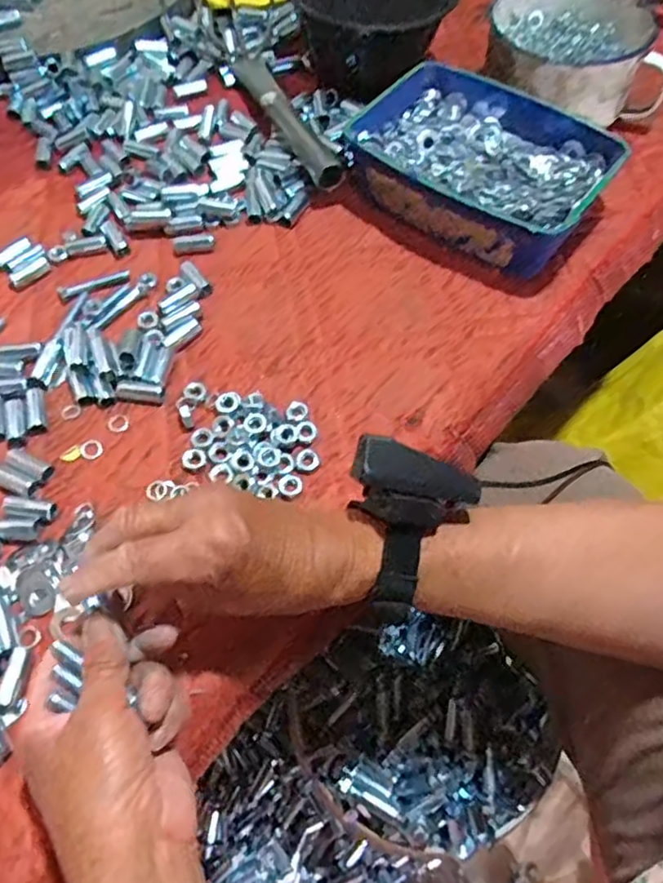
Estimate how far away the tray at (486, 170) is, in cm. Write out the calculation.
Opposite edges: (364, 107), (584, 216)
Actual size ≈ 21.2 cm
Size in the image = sqrt((584 - 364)^2 + (216 - 107)^2) = 246 px
Focal length ≈ 660 px
Depth = focal length * actual size / size in the image = 660 * 21.2 / 246 = 56.9 cm
